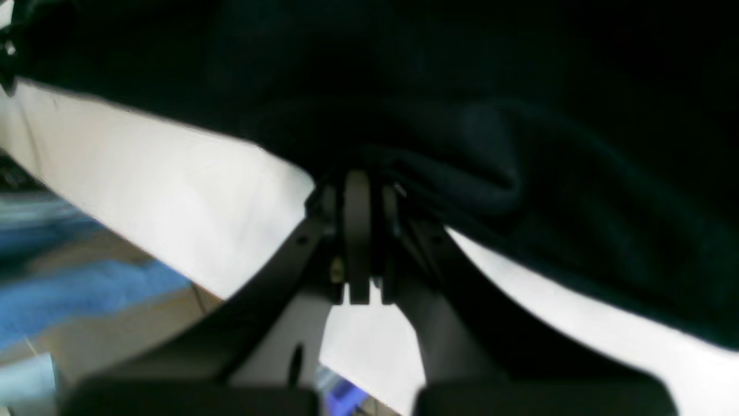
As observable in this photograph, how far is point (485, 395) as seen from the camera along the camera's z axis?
38mm

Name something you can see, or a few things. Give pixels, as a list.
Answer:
- shirt [519, 173]
